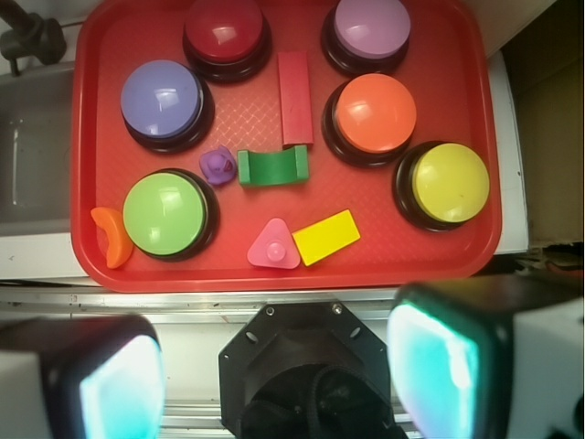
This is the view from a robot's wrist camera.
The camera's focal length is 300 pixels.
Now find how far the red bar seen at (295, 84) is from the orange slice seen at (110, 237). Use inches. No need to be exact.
Around 9 in.
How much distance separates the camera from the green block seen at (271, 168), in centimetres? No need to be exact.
Maybe 28 cm.
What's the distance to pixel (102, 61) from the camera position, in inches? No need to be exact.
12 in from the camera.
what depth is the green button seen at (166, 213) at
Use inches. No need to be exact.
Somewhere near 10 in.
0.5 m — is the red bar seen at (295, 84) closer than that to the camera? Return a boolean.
true
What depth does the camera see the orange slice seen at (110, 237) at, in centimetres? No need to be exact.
Roughly 27 cm.
